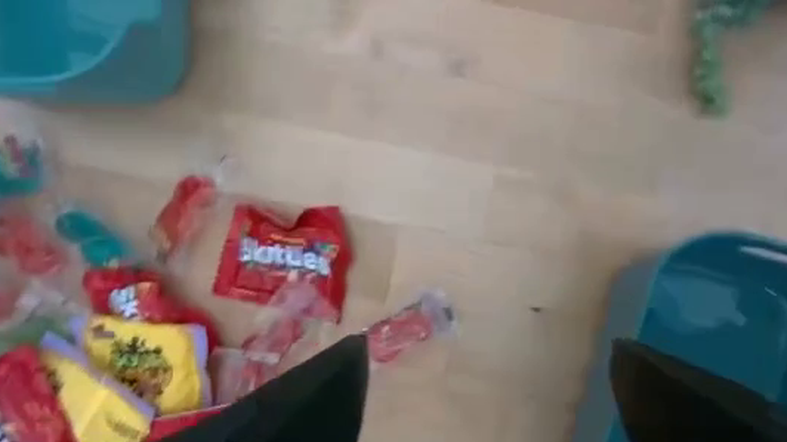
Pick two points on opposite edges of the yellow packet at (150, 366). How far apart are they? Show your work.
Real size ≈ 7.0 cm
Edge pixels: (91, 360), (205, 372)
Apparent size = √((205 - 91)² + (372 - 360)²) = 115 px
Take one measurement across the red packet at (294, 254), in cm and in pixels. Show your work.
Real size ≈ 7.5 cm
Edge pixels: (226, 240), (348, 266)
Apparent size = √((348 - 226)² + (266 - 240)²) = 125 px
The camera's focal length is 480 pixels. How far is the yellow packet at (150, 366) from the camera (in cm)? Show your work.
Depth = focal length · real size / apparent size = 480 · 7.0 / 115 = 29.2 cm
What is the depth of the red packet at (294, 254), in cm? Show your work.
Depth = focal length · real size / apparent size = 480 · 7.5 / 125 = 28.8 cm
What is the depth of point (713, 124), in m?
0.290
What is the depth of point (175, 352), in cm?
27.7
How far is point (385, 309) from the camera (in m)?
0.296
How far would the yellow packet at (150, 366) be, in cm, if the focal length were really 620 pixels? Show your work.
Depth = focal length · real size / apparent size = 620 · 7.0 / 115 = 37.7 cm
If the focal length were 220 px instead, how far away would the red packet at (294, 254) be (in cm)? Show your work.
Depth = focal length · real size / apparent size = 220 · 7.5 / 125 = 13.2 cm
